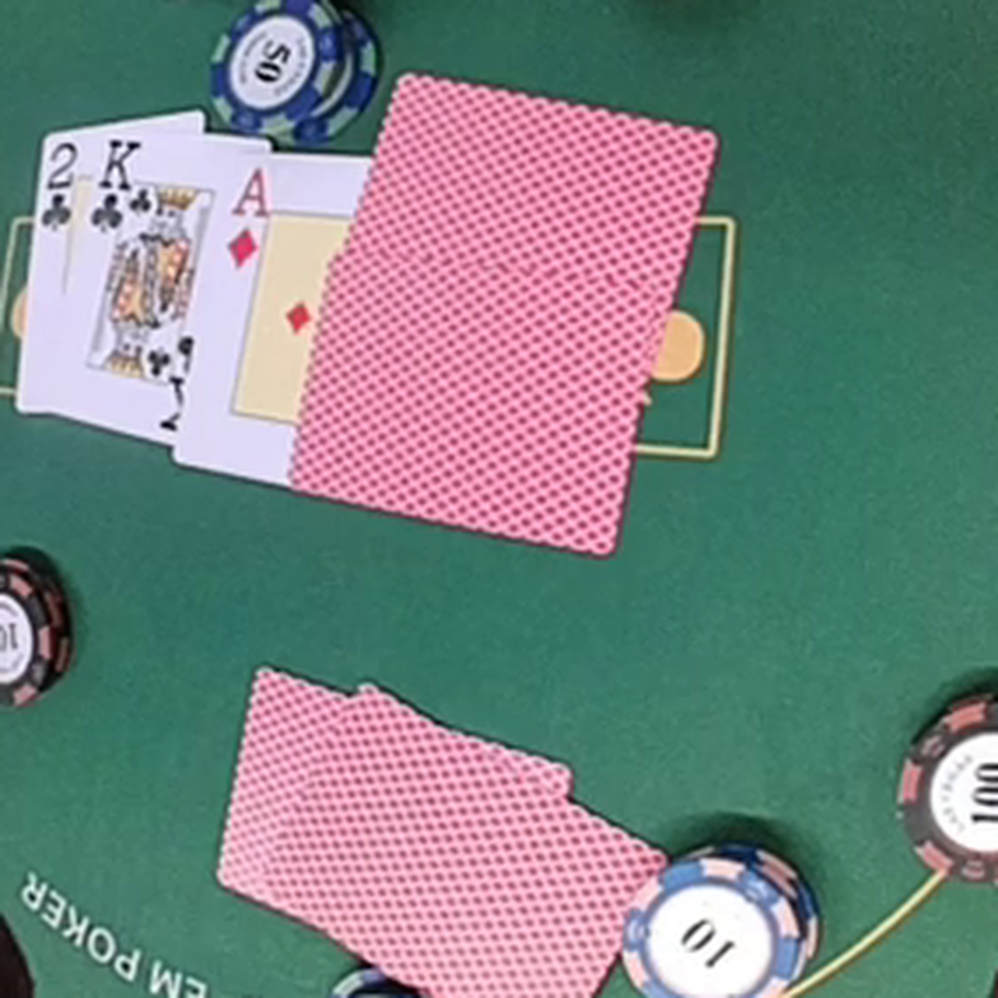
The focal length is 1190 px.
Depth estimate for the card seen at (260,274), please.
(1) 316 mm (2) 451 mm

1

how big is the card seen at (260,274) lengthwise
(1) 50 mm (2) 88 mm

2

